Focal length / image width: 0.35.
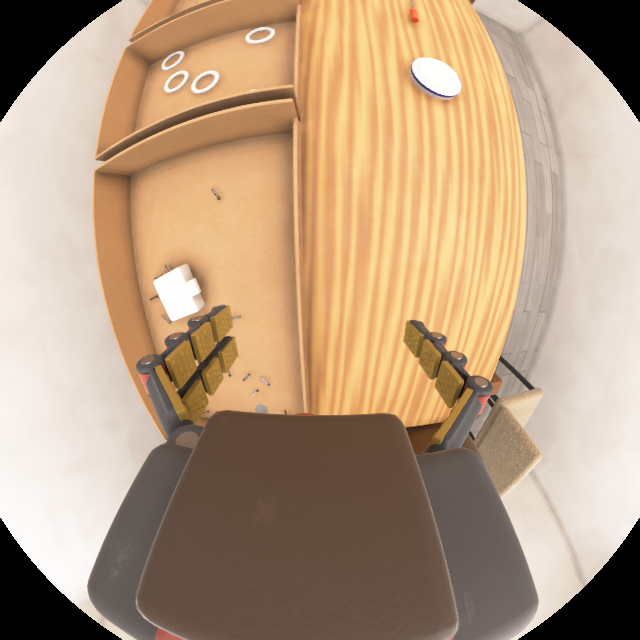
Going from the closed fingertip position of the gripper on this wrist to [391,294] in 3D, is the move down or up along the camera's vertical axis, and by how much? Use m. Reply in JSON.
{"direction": "up", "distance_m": 0.057}

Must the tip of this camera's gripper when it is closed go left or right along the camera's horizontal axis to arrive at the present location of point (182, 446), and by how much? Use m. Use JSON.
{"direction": "left", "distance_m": 0.036}

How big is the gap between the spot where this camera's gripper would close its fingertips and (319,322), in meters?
0.273

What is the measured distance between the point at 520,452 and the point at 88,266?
2.447 meters

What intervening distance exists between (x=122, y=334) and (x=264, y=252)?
359 millimetres

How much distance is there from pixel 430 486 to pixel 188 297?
444 millimetres

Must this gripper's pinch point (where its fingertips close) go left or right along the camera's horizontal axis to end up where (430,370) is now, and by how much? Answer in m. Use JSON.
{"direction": "right", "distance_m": 0.067}

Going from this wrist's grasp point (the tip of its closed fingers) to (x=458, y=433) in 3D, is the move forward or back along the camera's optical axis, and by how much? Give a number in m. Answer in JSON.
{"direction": "back", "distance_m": 0.102}

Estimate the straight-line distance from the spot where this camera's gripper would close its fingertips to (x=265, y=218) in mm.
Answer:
284

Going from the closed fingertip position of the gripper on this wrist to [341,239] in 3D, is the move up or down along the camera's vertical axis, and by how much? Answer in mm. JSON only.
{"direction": "up", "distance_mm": 150}

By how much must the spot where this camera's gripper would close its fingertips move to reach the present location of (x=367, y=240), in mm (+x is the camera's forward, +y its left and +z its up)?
(211, -85, 150)

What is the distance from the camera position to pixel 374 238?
37.8 centimetres

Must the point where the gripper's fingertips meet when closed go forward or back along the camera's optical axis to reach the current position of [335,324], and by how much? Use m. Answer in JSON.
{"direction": "forward", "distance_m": 0.274}

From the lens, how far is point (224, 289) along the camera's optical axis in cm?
41.2

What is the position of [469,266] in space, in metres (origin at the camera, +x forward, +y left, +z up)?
(0.388, -0.309, 0.110)

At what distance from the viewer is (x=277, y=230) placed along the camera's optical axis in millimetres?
370

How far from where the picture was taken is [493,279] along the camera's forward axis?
1.297ft

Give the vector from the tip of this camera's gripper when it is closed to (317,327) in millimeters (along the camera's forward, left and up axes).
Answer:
(277, 4, -6)

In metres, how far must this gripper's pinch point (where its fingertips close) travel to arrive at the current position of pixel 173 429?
0.124

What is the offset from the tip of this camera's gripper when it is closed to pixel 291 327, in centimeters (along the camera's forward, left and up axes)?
(27.1, 5.5, -0.6)
